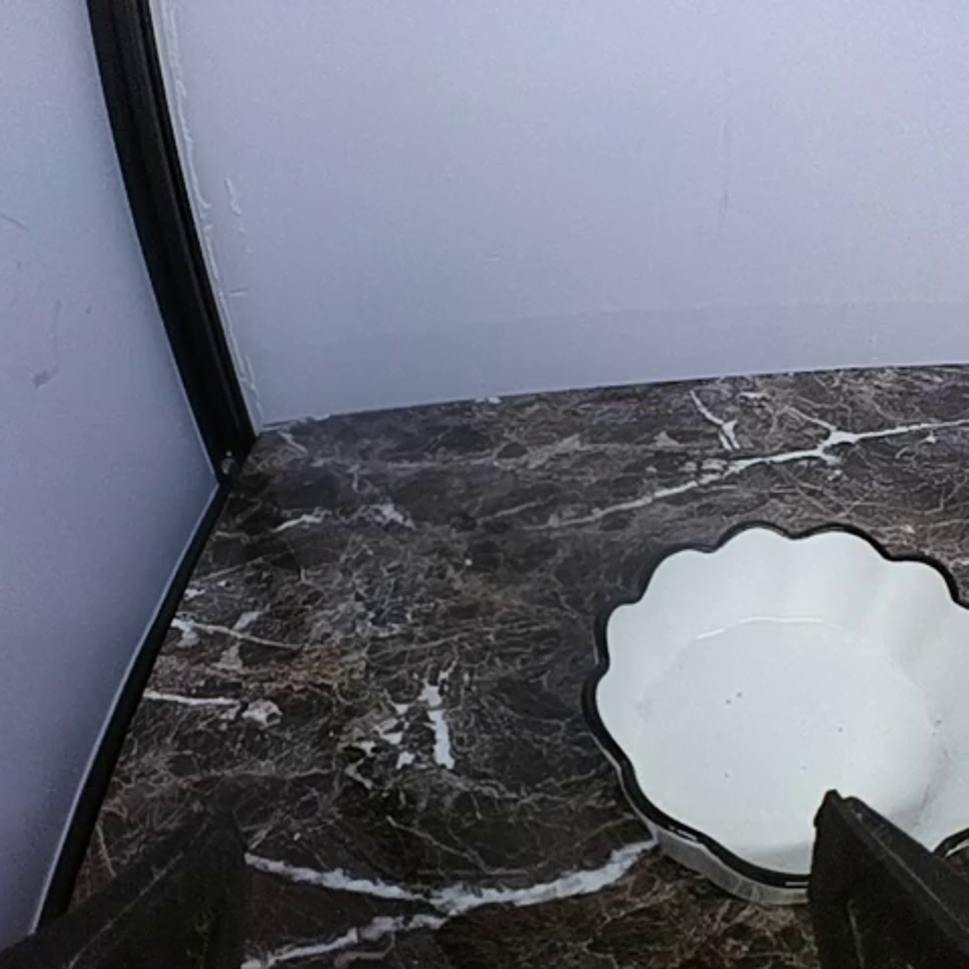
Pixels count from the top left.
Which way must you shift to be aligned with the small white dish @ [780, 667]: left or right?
right

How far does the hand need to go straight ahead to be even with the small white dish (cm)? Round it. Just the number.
12

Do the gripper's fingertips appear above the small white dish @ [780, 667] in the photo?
no

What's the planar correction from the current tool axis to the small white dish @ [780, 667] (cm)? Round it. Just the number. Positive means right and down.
[9, 6]

